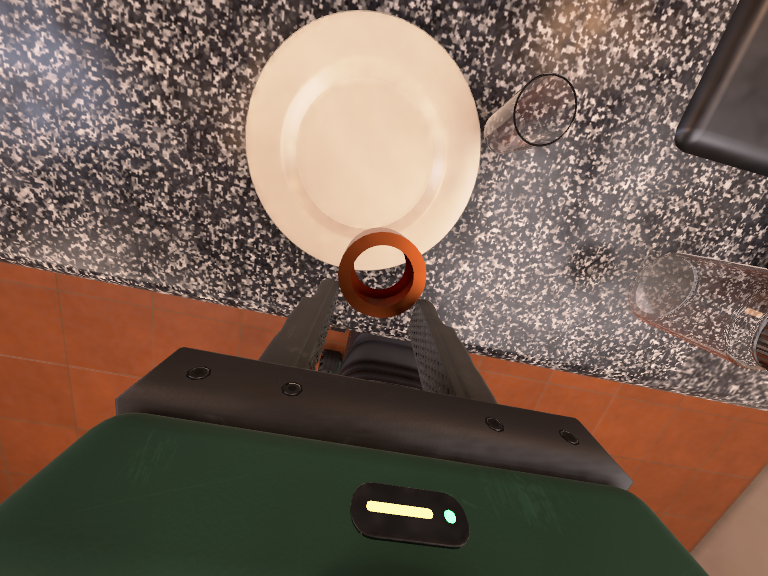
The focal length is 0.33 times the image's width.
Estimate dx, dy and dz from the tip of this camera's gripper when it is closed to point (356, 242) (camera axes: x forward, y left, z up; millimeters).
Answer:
(-17, 11, 40)

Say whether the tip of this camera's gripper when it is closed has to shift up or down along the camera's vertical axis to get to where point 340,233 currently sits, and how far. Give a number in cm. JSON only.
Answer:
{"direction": "up", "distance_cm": 8.4}

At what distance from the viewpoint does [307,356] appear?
0.096m

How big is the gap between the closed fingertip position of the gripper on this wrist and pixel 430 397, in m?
0.114

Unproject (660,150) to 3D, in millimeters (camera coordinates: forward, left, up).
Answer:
(357, -356, 177)

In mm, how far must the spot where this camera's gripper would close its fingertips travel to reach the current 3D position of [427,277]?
229

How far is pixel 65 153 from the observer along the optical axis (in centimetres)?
33.8

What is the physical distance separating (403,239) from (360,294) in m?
0.066

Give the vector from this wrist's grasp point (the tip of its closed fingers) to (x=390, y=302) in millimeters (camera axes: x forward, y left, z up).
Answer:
(25, -11, 1)

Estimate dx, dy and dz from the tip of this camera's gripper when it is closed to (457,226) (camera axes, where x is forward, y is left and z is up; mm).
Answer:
(195, -106, 96)

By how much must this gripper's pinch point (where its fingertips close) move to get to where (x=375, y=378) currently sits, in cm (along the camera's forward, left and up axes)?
(51.2, 1.5, -21.5)

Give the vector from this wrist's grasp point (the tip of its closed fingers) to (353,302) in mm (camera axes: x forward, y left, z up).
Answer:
(-6, 14, 3)

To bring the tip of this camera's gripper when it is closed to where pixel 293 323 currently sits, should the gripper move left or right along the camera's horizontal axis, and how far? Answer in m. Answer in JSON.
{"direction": "left", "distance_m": 0.031}

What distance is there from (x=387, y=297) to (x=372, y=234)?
68 millimetres

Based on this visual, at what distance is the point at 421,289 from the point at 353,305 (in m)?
0.045

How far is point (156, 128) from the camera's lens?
0.333 metres

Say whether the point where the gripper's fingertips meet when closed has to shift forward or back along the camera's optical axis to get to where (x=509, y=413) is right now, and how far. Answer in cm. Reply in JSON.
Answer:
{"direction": "back", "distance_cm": 11.0}

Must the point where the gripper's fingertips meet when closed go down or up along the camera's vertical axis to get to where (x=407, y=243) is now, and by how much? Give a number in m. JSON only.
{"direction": "up", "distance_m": 0.039}

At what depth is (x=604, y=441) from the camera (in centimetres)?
170.7

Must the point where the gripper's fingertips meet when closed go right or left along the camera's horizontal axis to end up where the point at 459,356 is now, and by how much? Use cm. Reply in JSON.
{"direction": "right", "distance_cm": 3.9}
